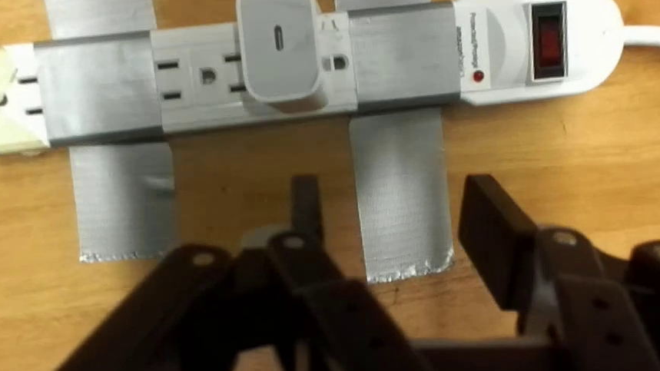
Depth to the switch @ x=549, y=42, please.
Approximately 25.8 centimetres.
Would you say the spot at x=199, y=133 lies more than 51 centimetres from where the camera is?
No
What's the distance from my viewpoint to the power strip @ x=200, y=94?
Approximately 24.2 centimetres.
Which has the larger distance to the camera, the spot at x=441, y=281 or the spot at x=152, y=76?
That would be the spot at x=441, y=281.
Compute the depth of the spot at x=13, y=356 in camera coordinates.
I'd say 27.1 centimetres.
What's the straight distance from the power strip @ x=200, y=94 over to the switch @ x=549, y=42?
My estimate is 15.7 centimetres.
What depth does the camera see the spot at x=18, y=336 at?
Around 27.0 centimetres.
